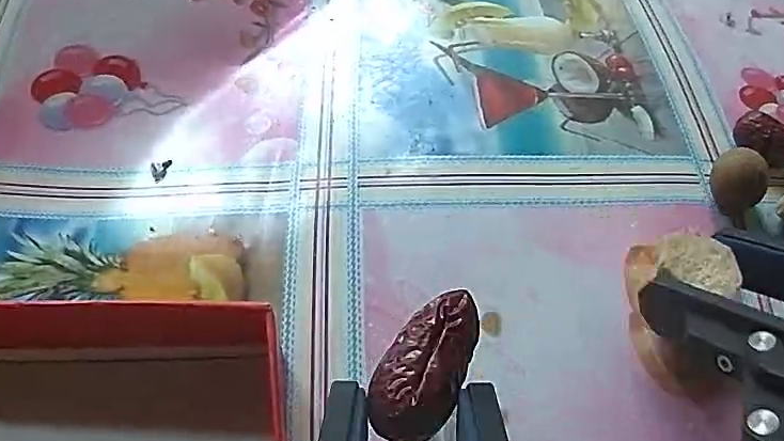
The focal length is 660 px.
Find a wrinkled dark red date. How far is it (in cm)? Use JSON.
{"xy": [418, 378], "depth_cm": 12.0}
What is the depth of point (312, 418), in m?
0.182
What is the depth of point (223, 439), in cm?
17.2
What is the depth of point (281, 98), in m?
0.250
